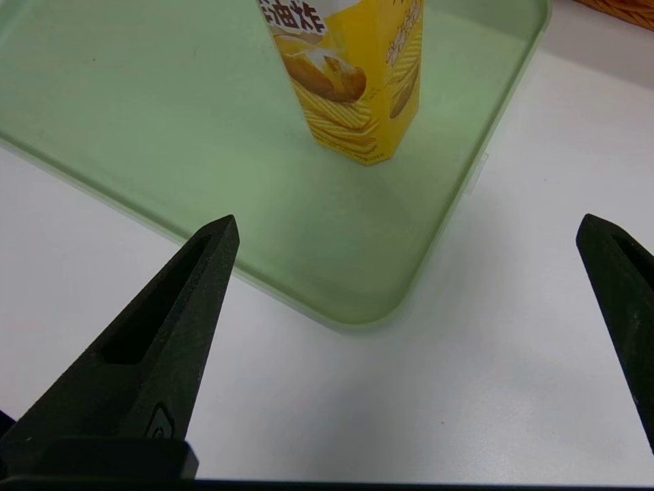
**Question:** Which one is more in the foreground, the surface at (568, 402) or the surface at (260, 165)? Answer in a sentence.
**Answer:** Between the surface at (260, 165) and the surface at (568, 402), the nearer to the camera turns out to be the surface at (568, 402).

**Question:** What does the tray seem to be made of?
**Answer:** It seems to be made of smooth plastic.

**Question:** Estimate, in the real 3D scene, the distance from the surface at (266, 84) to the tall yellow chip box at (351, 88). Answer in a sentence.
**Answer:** In the real scene, the surface at (266, 84) and the tall yellow chip box at (351, 88) are separated by 126mm, point to point.

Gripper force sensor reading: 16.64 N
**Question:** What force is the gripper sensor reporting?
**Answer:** The gripper force sensor is reporting 16.64 N.

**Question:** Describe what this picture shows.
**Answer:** A yellow snack box with food pictures on it stands on a pale green tray on a white surface, with dark gripper fingers at the left and right edges.

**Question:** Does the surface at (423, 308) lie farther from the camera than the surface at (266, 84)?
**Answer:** no

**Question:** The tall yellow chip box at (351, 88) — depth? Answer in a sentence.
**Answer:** Relative to the camera, the tall yellow chip box at (351, 88) sits at a depth of 208mm.

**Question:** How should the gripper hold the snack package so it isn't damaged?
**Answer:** Gently, by its sides, without crushing it

